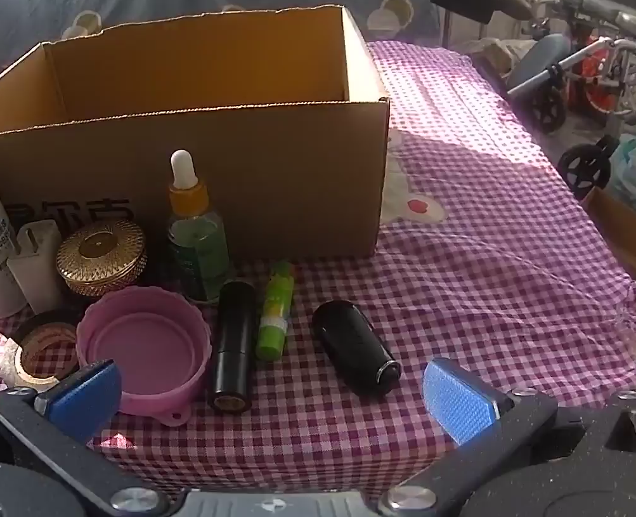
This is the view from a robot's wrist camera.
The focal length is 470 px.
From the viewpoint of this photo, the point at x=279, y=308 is 10.2 in away.
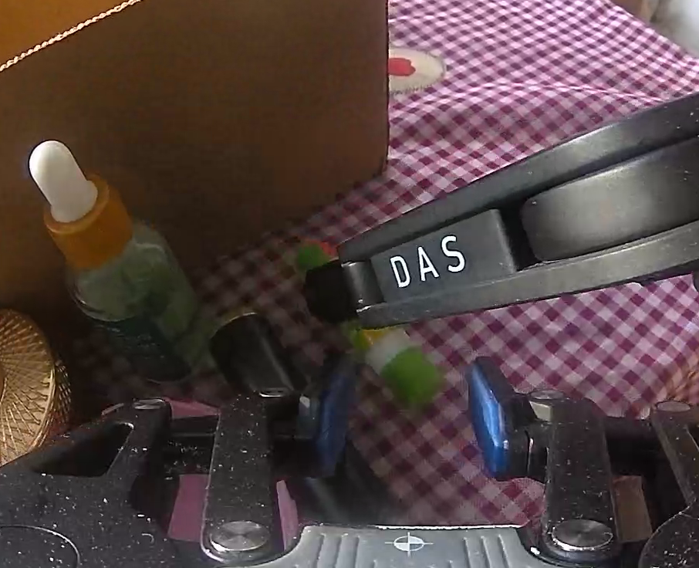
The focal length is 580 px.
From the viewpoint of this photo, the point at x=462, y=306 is 3.6 in away.
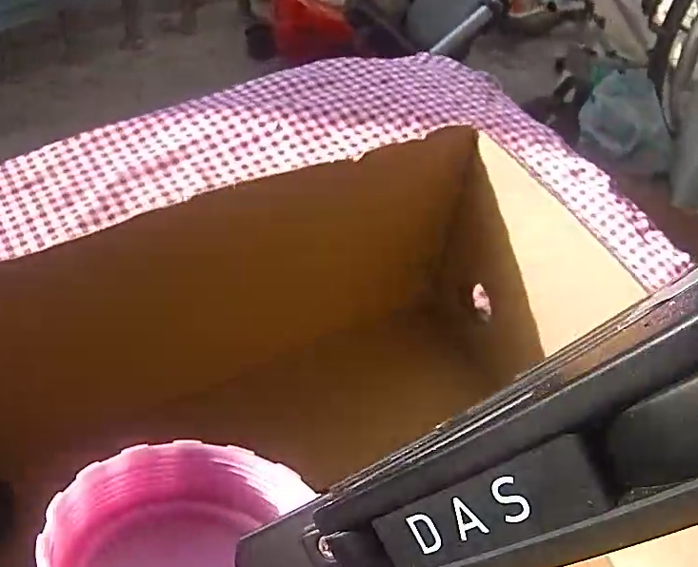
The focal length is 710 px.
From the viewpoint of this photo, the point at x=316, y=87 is 19.3 in away.
